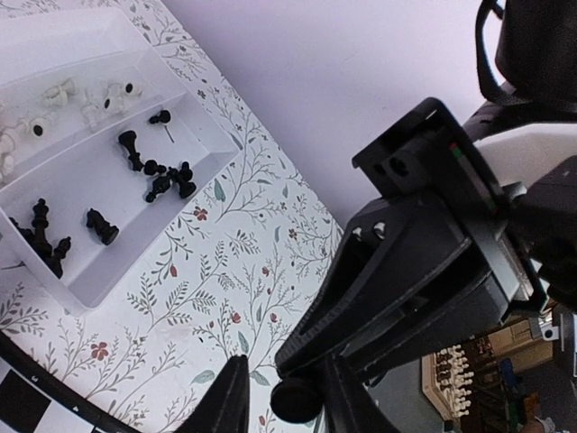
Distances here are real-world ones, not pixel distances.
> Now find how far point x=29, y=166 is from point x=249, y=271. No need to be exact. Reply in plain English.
The real-world distance between point x=249, y=271 and point x=29, y=166 is approximately 247 millimetres.
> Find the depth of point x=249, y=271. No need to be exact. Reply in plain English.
Point x=249, y=271 is at a depth of 340 millimetres.
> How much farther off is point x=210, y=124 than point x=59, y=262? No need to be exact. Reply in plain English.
Point x=210, y=124 sits deeper in the scene than point x=59, y=262, by 184 millimetres.
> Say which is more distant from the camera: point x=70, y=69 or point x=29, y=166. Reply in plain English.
Comparing point x=29, y=166 and point x=70, y=69, the more distant object is point x=70, y=69.
